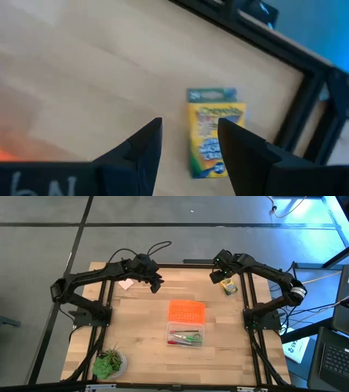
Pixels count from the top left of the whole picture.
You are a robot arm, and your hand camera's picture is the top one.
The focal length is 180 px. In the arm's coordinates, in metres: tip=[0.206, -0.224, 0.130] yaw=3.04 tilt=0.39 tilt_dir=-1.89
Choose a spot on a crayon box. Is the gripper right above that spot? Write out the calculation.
Crayon box: pixel (212, 133)
Where the gripper would land: (172, 114)
Error right in the image ≈ 0.048 m
Error up in the image ≈ -0.022 m
Image right, in the arm's axes = (cos(yaw), sin(yaw)) = (cos(3.04), sin(3.04)) = (-0.995, 0.101)
Image up, in the arm's axes = (-sin(yaw), cos(yaw)) = (-0.101, -0.995)
Move = error right × image right + error up × image up = 0.048 × (-0.995, 0.101) + (-0.022) × (-0.101, -0.995) = (-0.046, 0.027) m
Goal = tip + move = (0.206, -0.224) + (-0.046, 0.027) = (0.160, -0.197) m
Length of the move = √((-0.046)² + 0.027²) = 0.053 m
Lined up (within 0.02 m)? 0.053 ≥ 0.02, so no
